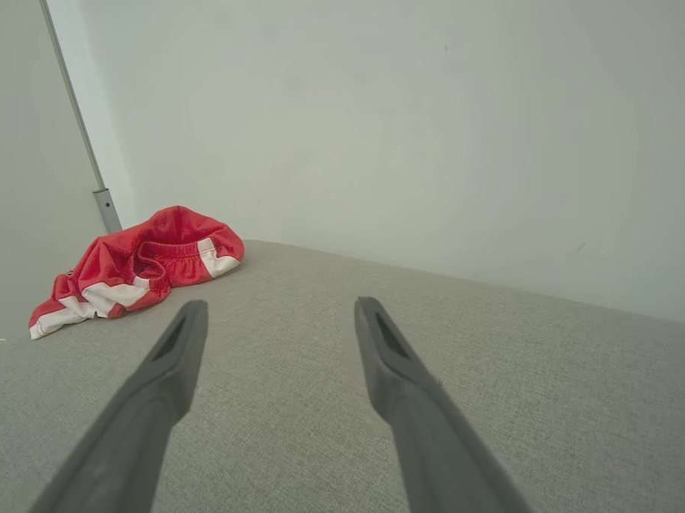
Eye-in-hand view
In the real world, how long is the red garment? No need to be exact. Write numbers in words.
Answer: twenty-four centimetres
